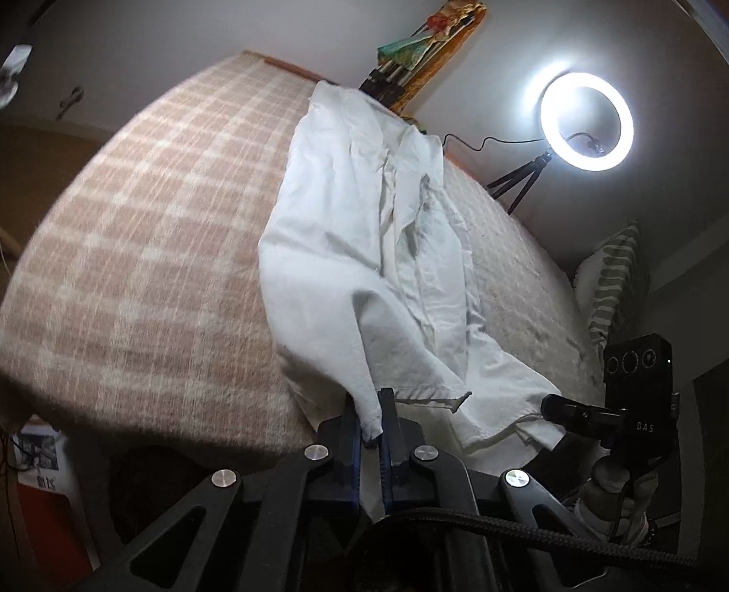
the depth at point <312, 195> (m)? Roughly 0.222 m from the viewpoint.
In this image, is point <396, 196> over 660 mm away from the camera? No
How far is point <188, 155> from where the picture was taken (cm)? The camera is 19.8 cm from point <188, 155>.
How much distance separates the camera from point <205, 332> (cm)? I'd say 14.7 cm.
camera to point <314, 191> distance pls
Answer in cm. Point <314, 191> sits about 22.6 cm away.
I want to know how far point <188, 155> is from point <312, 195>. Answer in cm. Roughly 11.9 cm.
